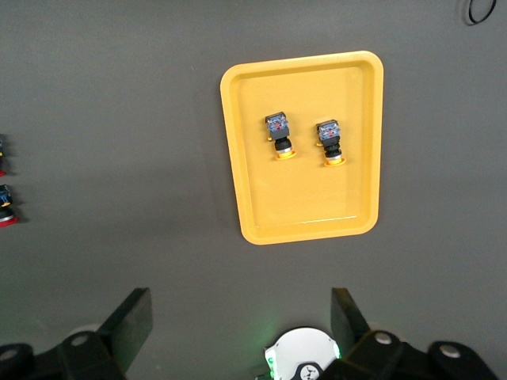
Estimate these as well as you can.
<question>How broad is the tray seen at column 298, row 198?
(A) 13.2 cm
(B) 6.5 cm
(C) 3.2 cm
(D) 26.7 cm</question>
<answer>D</answer>
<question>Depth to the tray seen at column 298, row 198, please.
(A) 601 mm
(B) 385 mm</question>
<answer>A</answer>
